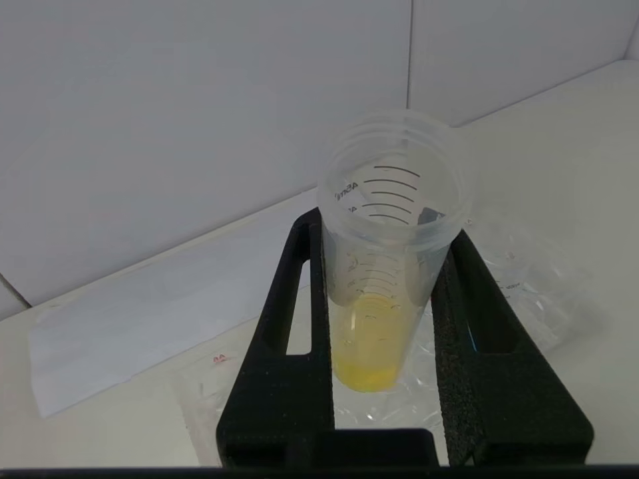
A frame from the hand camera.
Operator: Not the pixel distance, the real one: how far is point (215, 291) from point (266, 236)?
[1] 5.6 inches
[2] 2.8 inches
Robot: 2
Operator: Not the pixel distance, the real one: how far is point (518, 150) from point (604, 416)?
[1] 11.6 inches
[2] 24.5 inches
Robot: 1
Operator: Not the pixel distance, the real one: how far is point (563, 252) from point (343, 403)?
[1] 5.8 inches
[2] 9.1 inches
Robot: 2
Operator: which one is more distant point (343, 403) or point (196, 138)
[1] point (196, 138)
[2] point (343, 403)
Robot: 1
